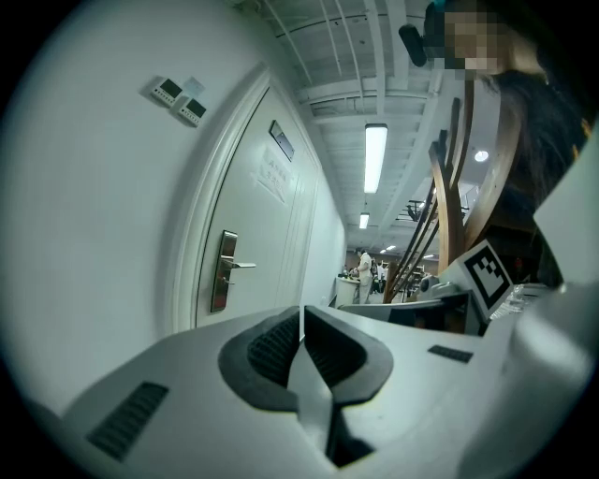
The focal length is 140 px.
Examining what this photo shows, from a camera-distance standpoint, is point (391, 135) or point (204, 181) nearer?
point (204, 181)

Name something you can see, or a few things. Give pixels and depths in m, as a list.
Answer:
- lock plate [225,272]: 0.518 m

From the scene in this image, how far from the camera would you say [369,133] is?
40.21 inches

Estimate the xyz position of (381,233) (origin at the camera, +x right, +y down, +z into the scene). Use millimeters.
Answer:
(2343, -148, 3781)

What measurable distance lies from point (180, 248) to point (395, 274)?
303.1 cm

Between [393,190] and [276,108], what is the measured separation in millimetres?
2539

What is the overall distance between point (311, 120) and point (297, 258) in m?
1.28

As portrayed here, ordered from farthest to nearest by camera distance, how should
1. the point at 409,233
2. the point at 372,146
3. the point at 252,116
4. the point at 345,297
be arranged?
the point at 409,233 → the point at 345,297 → the point at 372,146 → the point at 252,116

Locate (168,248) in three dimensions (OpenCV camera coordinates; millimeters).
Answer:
(-389, 29, 327)

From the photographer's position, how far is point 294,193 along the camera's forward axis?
3.347 feet

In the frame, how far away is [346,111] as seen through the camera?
109.5 centimetres

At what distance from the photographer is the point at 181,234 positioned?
1.137ft

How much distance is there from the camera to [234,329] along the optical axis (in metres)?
0.07

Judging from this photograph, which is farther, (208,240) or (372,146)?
(372,146)

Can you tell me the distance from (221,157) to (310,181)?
93.5 cm

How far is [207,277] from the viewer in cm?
45.7

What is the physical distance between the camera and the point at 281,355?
3.08 inches

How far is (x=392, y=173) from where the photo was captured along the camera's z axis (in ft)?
6.21
